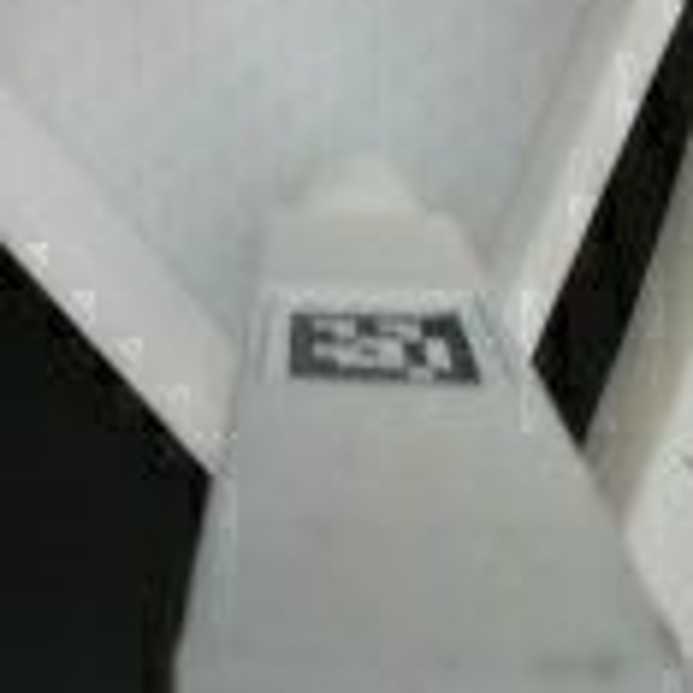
> From the camera, how far is the spot at pixel (x=210, y=74)?
[A] 0.185 metres
[B] 0.287 metres
[C] 0.120 metres
A
> what depth is the spot at pixel (x=565, y=109) at
[A] 0.250 metres
[B] 0.176 metres
B
> Find the real distance, not the image one, between the spot at pixel (x=447, y=97) and the spot at pixel (x=541, y=441).
[A] 0.108 metres
[B] 0.055 metres
[C] 0.028 metres
[D] 0.209 metres
A
> I want to know how far the spot at pixel (x=139, y=577) is from the camera.
[A] 0.202 metres
[B] 0.113 metres
A
> What's the z-distance of the spot at pixel (x=618, y=346) from the camera?
[A] 0.193 metres
[B] 0.290 metres
[C] 0.655 metres
[D] 0.435 metres
A
> Camera-wise, the spot at pixel (x=328, y=156) or the spot at pixel (x=541, y=441), which is closer?
[A] the spot at pixel (x=328, y=156)
[B] the spot at pixel (x=541, y=441)
B
